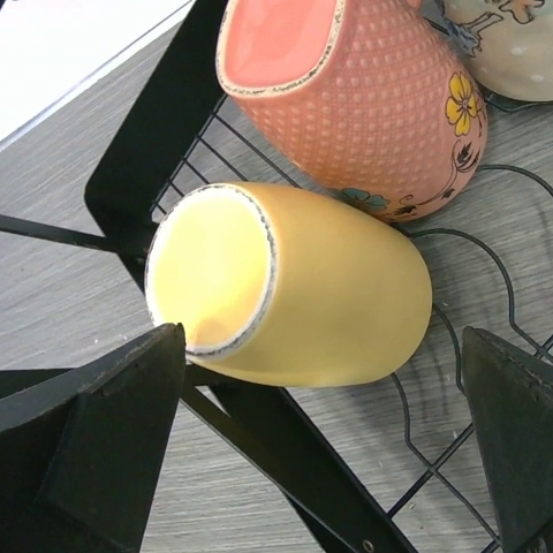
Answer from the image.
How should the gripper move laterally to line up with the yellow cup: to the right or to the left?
left

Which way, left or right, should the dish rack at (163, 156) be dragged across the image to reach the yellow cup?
right

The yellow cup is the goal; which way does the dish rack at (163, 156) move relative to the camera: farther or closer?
closer

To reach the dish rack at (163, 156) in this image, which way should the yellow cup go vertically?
up

